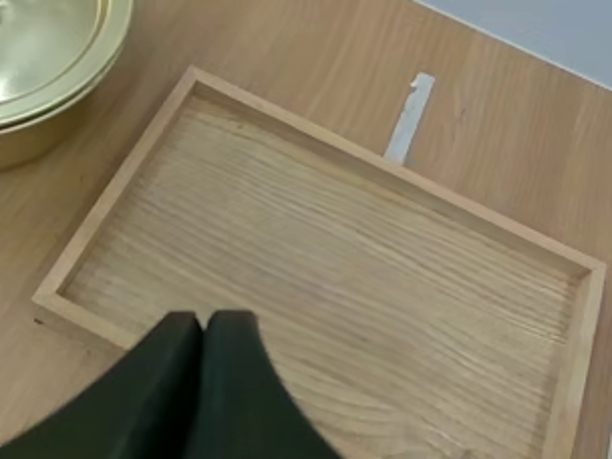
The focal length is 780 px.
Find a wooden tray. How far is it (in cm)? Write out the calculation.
Position in the image: (427, 327)
Endpoints: (114, 176), (577, 422)
Apparent size = √((577 - 114)² + (422 - 176)²) = 524 px
Actual size ≈ 25.9 cm
Distance = focal length × actual size / apparent size = 780 × 25.9 / 524 = 38.6 cm
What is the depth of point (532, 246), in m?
0.432
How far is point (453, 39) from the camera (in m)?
0.529
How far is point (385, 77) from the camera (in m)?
0.500
